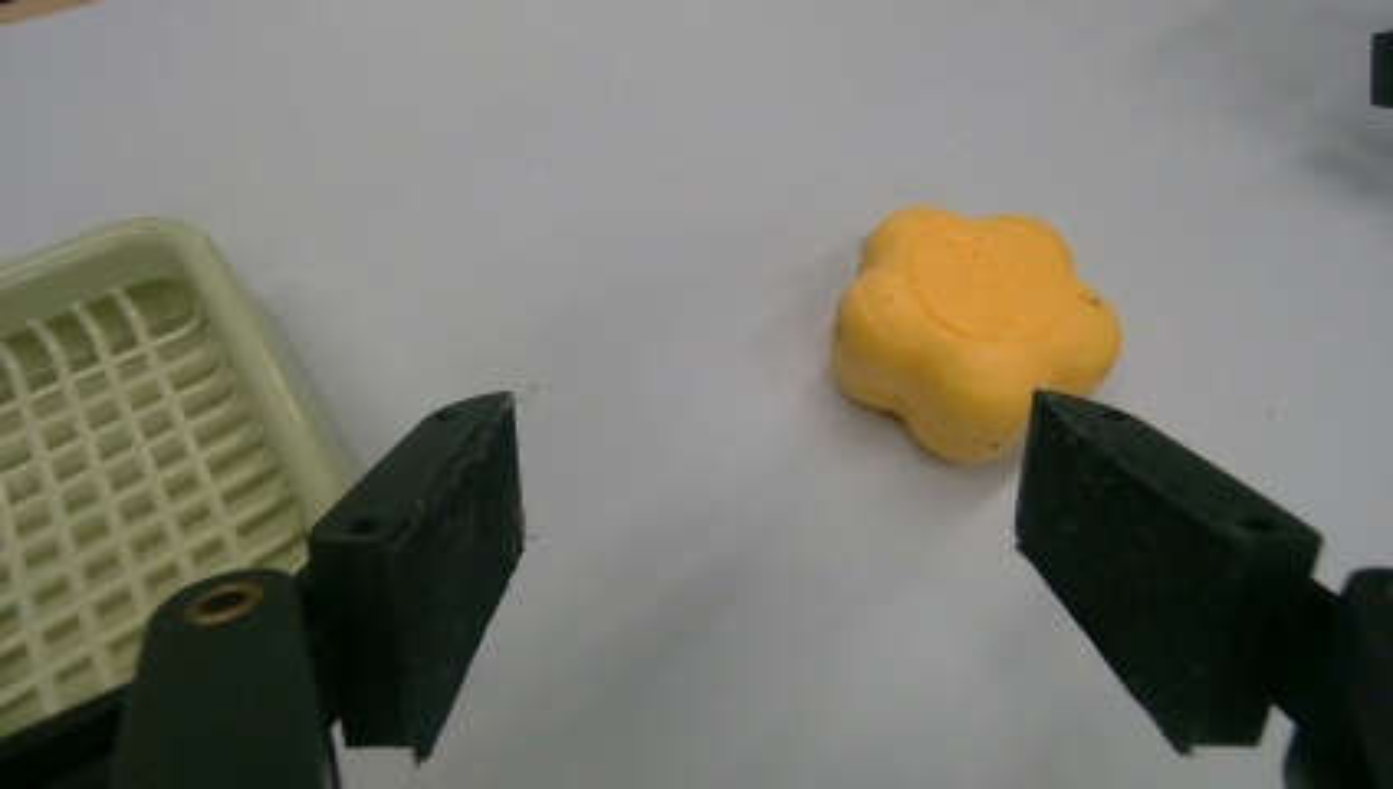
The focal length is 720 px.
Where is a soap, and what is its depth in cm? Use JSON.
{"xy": [977, 330], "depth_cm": 15.5}
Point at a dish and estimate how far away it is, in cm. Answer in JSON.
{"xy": [116, 445], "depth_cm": 15.9}
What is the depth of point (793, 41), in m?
0.282
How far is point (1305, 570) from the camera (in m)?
0.064
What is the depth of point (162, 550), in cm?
14.4
